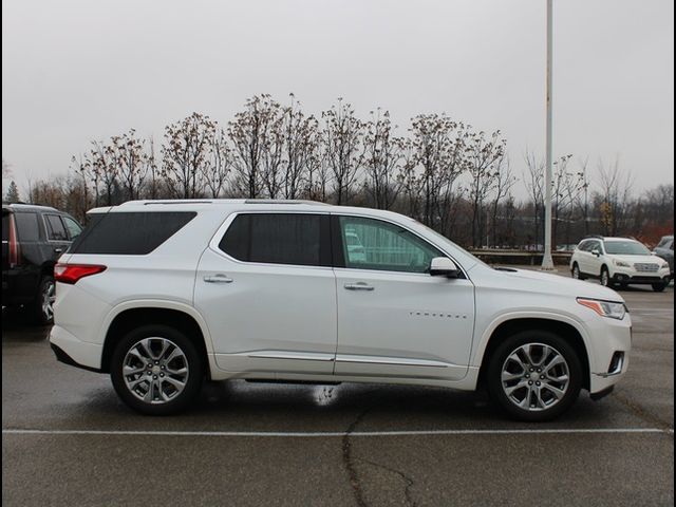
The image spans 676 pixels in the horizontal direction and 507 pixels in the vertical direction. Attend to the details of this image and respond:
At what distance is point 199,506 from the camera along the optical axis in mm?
3131

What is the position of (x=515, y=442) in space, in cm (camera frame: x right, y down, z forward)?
(136, 144, 412)

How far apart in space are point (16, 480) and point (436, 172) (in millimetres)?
24931

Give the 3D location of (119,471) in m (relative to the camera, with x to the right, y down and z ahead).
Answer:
(-1.43, 1.43, 3.56)

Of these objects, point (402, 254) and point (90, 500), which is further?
point (402, 254)

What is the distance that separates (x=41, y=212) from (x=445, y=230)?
21247mm

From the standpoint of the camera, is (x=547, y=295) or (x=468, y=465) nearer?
(x=468, y=465)

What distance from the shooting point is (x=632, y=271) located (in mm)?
16312

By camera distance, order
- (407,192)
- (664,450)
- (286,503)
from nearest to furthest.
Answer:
(286,503), (664,450), (407,192)

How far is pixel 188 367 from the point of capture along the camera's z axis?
15.1 ft

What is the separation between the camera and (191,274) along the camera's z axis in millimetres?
4633

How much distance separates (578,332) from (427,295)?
130cm

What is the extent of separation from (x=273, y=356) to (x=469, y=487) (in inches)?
74.0

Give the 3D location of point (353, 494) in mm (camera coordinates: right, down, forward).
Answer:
(93, 1460, 3275)

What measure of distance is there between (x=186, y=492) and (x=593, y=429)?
320 centimetres

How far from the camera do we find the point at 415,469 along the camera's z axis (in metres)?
3.63

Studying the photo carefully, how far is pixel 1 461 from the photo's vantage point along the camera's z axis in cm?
371

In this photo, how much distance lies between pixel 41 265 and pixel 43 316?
928 millimetres

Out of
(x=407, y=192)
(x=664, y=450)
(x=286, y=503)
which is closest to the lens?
(x=286, y=503)

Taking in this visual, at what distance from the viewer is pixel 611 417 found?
4703 millimetres

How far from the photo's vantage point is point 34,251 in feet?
28.5

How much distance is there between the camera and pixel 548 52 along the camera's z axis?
2280 centimetres

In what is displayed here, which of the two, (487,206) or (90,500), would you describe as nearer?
(90,500)
